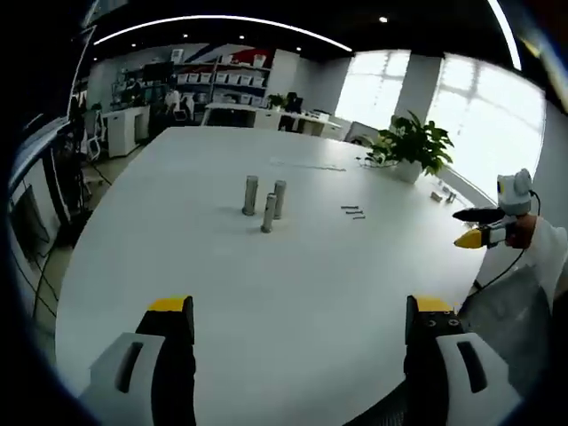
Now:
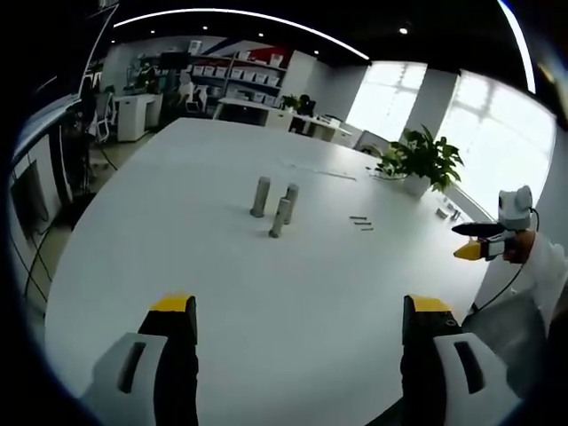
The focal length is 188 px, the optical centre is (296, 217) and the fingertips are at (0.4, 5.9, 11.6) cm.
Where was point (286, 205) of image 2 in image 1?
[273, 200]
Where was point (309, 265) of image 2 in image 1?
[301, 256]
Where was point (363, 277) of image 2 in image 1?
[356, 264]
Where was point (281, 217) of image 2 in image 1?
[271, 213]
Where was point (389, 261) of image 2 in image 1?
[382, 247]
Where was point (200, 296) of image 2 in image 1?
[196, 295]
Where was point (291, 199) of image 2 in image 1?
[279, 194]
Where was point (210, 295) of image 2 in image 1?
[207, 295]
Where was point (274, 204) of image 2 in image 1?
[263, 201]
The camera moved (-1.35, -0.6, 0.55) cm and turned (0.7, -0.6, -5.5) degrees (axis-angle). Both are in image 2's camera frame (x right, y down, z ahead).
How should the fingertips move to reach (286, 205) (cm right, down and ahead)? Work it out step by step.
Match in image 1: (273, 200)
Lens distortion: small
Corrected for the turn = (273, 200) rotated by (-0.7, 0.6, 5.5) degrees = (277, 200)
Shift in x = 277 - 286 = -9 px, too small to triangulate
Depth by eye ≈ 25.7 cm
Right of the camera = (x - centre x) · depth / focal length = (286 - 296) · 25.7 / 188 = -1.4 cm
Down from the camera = (y - centre y) · depth / focal length = (205 - 217) · 25.7 / 188 = -1.6 cm
Offset = (right, down, depth) - fingertips = (-1.4, -1.6, 25.7) - (0.4, 5.9, 11.6) = (-1.8, -7.5, 14.1) cm
Between the fingers? no
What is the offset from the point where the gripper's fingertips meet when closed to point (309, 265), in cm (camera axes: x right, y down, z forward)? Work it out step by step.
Match in image 1: (301, 256)
Lens distortion: small
Corrected for the turn = (301, 256) rotated by (-0.7, 0.6, 5.5) degrees = (299, 259)
Shift in x = 299 - 309 = -10 px
Pixels from centre = 299 - 296 = 3 px
Depth = (focal length · move right - pixels from centre · move ahead) / shift = (188 · (-1.35) - 3 · 0.55) / (-10) = (-253.8 - 1.65) / (-10) = -255.45 / (-10) = 25.5 cm
Right of the camera ≈ 1.8 cm
Down from the camera ≈ 6.8 cm
Offset = (right, down, depth) - fingertips = (1.8, 6.8, 25.5) - (0.4, 5.9, 11.6) = (1.4, 0.9, 13.9) cm
Between the fingers? no
